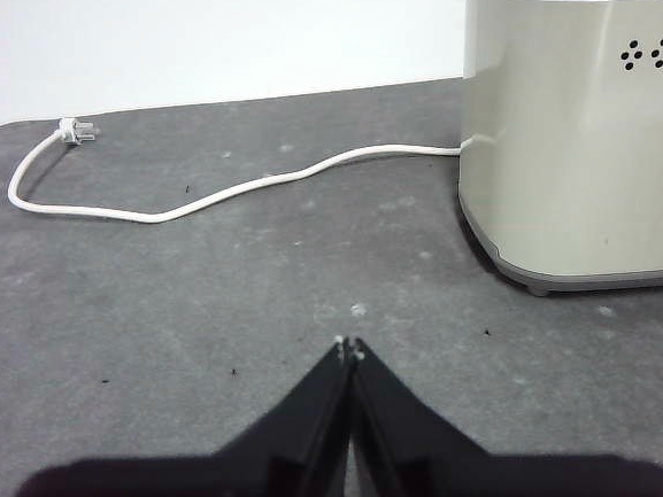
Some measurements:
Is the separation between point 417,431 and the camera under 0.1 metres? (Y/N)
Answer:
Y
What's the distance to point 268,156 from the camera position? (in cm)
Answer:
The depth is 56.2 centimetres.
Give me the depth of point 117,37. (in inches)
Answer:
Somewhere near 27.4 inches.
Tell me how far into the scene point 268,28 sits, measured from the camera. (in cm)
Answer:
It's about 69.9 centimetres away.
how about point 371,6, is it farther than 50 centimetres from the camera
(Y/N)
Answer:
Y
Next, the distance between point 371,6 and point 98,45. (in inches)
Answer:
Approximately 14.3 inches.
